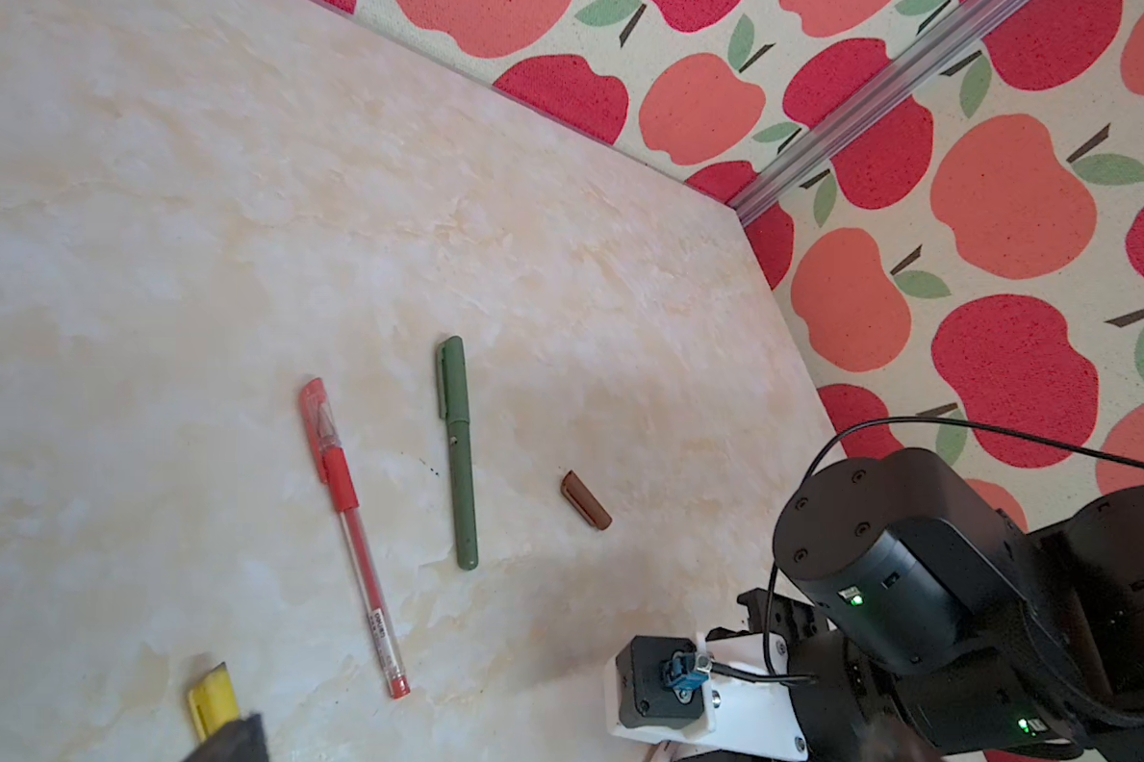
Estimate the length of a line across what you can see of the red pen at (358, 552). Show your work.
True size ≈ 14.8 cm
Edges: (307, 384), (402, 696)
Size in the image = √((402 − 307)² + (696 − 384)²) = 326 px
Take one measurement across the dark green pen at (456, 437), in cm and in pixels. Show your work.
True size ≈ 13.3 cm
Edges: (448, 338), (467, 568)
Size in the image = √((467 − 448)² + (568 − 338)²) = 231 px
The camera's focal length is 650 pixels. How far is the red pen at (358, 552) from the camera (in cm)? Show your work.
Distance from the camera = focal length × true size ÷ size in the image = 650 × 14.8 ÷ 326 = 29.5 cm
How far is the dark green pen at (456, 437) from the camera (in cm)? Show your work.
Distance from the camera = focal length × true size ÷ size in the image = 650 × 13.3 ÷ 231 = 37.4 cm
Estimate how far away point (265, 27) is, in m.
0.439
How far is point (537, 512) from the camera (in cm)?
40.3
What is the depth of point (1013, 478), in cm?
72.0
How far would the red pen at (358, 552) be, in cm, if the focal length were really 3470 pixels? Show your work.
Distance from the camera = focal length × true size ÷ size in the image = 3470 × 14.8 ÷ 326 = 157.5 cm
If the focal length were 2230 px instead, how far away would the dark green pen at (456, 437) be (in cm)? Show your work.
Distance from the camera = focal length × true size ÷ size in the image = 2230 × 13.3 ÷ 231 = 128.4 cm
